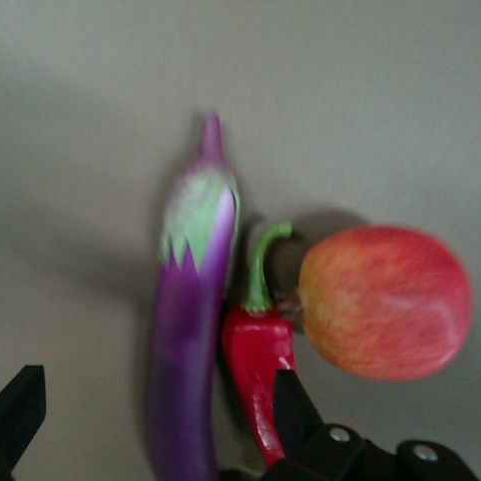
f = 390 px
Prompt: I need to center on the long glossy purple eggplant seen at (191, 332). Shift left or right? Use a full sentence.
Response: The side of the gripper that the long glossy purple eggplant seen at (191, 332) is on is the right.

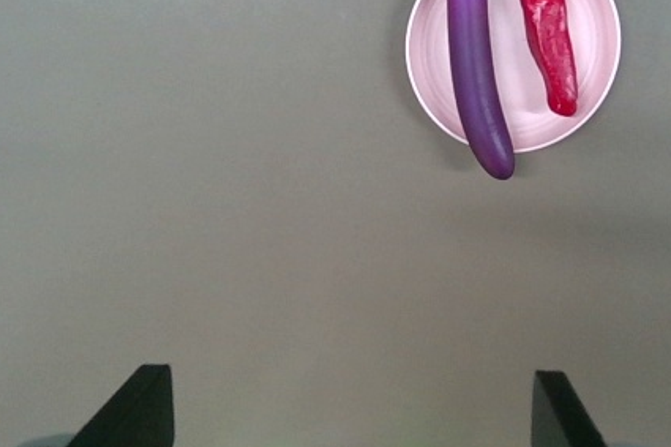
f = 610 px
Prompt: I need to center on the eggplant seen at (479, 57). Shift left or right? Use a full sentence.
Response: The side of the gripper that the eggplant seen at (479, 57) is on is the right.

